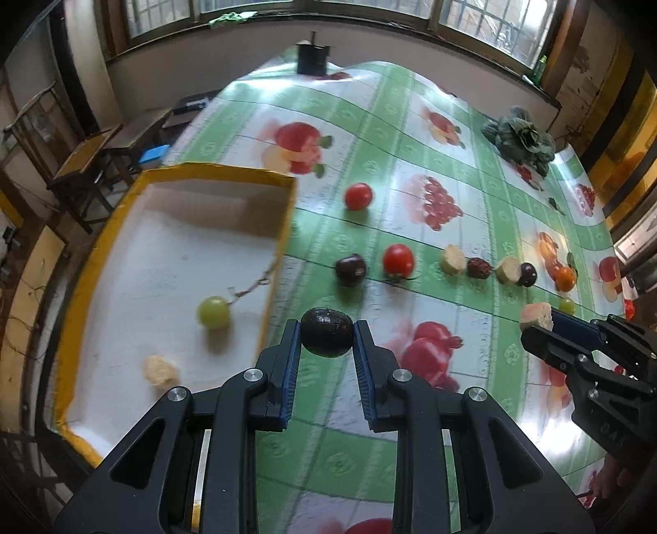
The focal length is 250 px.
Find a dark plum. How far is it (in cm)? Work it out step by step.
Pixel: (327, 337)
Edges: (327, 307), (327, 357)
Apparent span = 357 - 307 = 50 px
Real span ≈ 2.4 cm
Depth = focal length · real span / apparent span = 250 · 2.4 / 50 = 12.0 cm
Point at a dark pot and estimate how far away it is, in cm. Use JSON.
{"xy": [313, 58], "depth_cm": 32.1}
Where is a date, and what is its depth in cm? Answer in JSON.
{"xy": [479, 268], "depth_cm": 22.8}
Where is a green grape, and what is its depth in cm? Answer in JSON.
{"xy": [212, 313], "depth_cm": 17.8}
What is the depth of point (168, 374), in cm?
15.6
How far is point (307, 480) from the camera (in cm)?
14.5
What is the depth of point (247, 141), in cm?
27.1
